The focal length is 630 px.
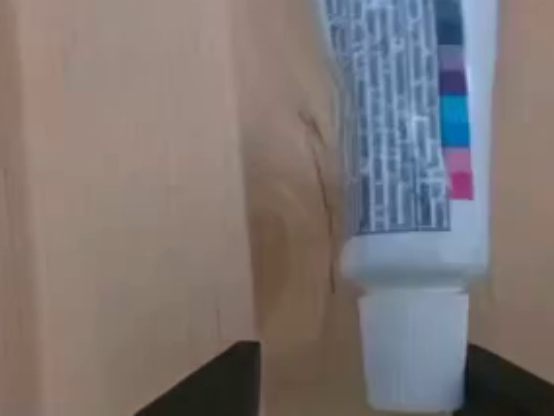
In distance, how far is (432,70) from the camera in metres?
0.094

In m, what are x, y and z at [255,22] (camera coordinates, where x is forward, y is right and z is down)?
(0.118, -0.004, -0.034)

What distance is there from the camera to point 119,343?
12.0cm

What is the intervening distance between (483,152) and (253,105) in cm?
4.3

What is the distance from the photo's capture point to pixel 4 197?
12.5cm

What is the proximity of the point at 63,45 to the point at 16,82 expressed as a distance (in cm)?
1.2

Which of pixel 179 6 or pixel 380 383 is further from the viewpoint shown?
pixel 179 6

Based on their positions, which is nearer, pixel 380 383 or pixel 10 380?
pixel 380 383

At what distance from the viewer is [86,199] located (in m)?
0.122

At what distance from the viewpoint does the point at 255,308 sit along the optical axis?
116mm

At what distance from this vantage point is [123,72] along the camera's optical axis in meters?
0.122

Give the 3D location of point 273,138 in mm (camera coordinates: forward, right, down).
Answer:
(117, 0, -12)

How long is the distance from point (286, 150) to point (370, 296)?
0.033 meters

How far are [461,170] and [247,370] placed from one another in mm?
43

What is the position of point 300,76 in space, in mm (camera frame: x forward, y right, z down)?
(116, 4, -23)

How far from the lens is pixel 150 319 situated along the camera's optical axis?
119mm

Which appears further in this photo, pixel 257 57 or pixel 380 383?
pixel 257 57

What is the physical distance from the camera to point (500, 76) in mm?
111

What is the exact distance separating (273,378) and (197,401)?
0.122ft

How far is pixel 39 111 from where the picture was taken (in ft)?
0.407

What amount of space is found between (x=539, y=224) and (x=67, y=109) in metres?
0.089
